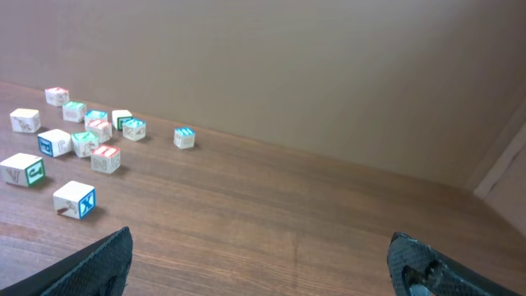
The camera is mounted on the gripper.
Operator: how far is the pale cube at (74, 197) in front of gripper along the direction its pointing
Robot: approx. 17.8 cm
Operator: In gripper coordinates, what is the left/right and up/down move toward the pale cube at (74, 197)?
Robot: left by 21.5 cm and down by 10.7 cm
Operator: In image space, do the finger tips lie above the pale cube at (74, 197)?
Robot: no
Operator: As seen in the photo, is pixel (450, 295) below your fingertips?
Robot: yes
